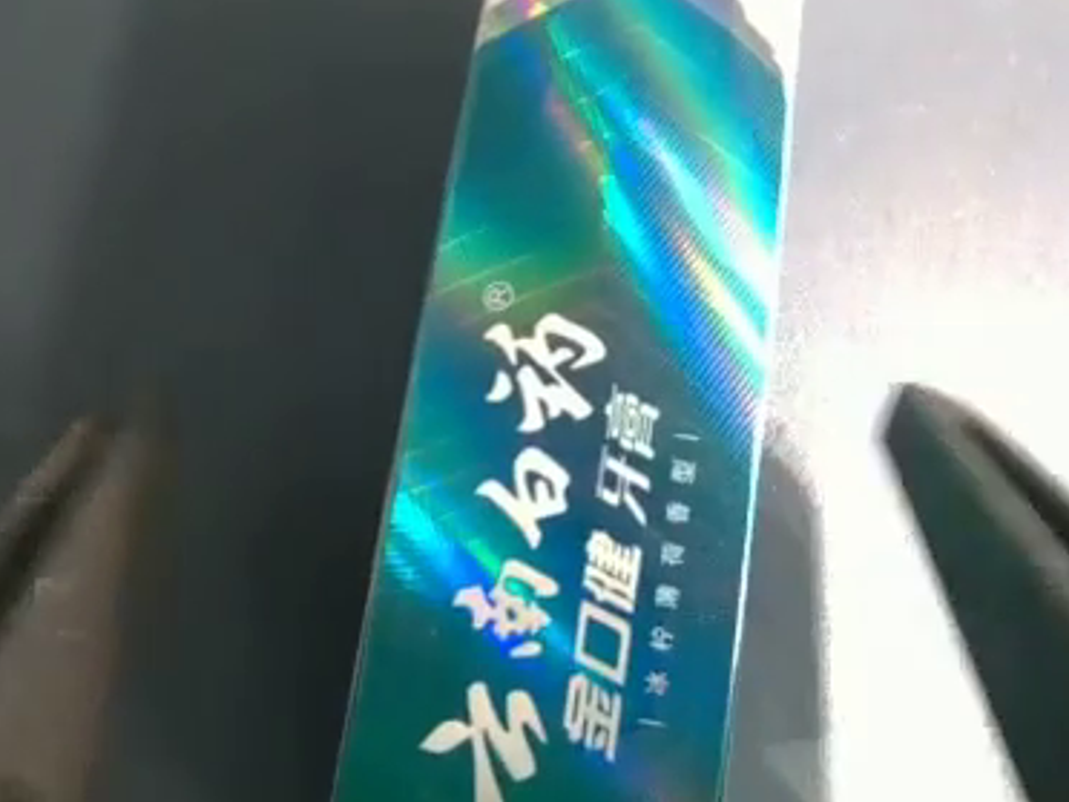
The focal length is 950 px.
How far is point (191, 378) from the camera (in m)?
0.154
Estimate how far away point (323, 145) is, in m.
0.161
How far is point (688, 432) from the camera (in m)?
0.098
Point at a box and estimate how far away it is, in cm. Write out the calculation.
Position in the image: (584, 510)
Edges: (404, 430), (758, 469)
Size in the image = sqrt((758 - 404)^2 + (469 - 430)^2) = 356 px
Real size ≈ 3.7 cm
Distance from the camera = focal length * real size / size in the image = 950 * 3.7 / 356 = 9.9 cm
